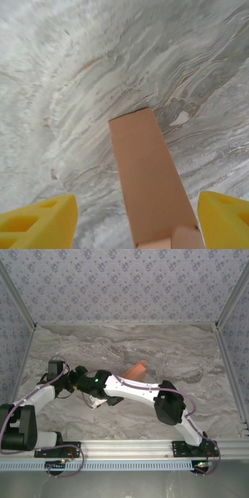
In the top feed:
The forward offset of the paper box at (146, 176) from the gripper's fingertips along the approach axis is 43 millimeters.
The TCP must translate sideways to align with the paper box at (146, 176), by 8 millimeters to the right.
